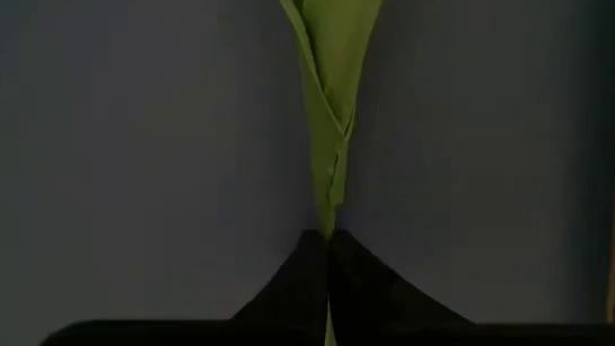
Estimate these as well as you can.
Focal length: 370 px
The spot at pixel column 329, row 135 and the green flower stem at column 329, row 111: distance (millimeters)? My estimate is 6 mm.
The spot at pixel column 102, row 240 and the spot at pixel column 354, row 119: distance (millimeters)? My estimate is 78 mm.
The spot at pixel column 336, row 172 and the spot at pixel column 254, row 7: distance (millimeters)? My estimate is 45 mm.
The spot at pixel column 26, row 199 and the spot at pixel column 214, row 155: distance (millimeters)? My estimate is 57 mm.
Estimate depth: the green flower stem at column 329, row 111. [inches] It's about 4 in away.
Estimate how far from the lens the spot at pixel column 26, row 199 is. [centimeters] I'd estimate 10 cm.
